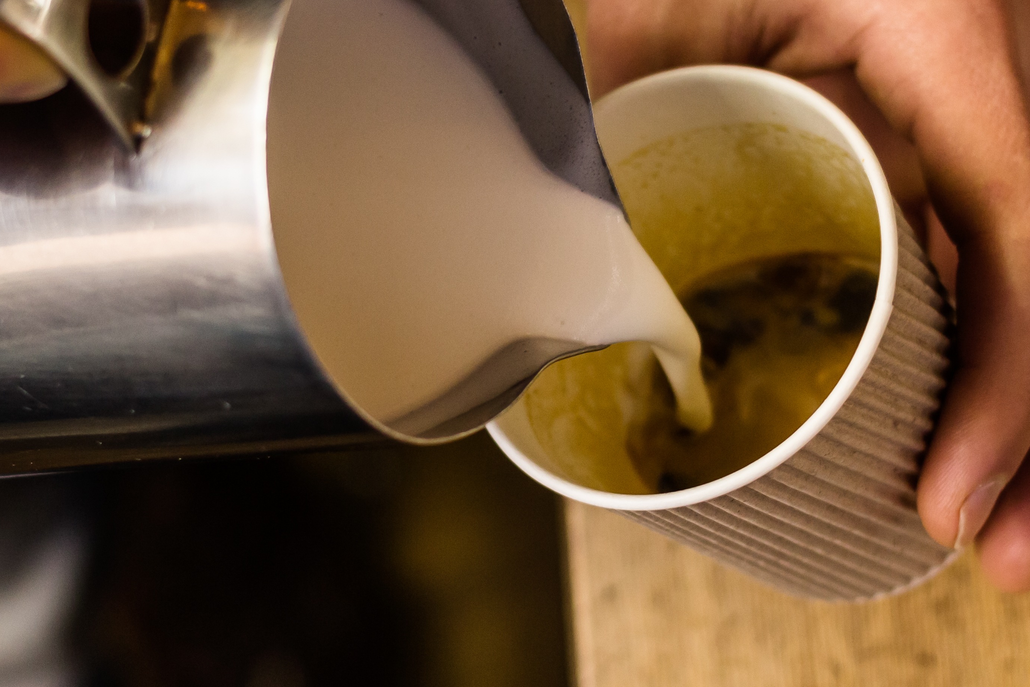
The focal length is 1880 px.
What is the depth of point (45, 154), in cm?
26.5
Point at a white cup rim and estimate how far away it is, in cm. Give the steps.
Location: (858, 354)
Endpoints: (678, 506), (817, 94)
Apparent span = √((817 - 678)² + (506 - 94)²) = 435 px
Actual span ≈ 7.1 cm
Depth = focal length · actual span / apparent span = 1880 · 7.1 / 435 = 30.7 cm
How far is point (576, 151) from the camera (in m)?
0.334
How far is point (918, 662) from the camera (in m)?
0.387
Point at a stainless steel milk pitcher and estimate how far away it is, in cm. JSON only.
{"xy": [106, 180], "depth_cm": 26.1}
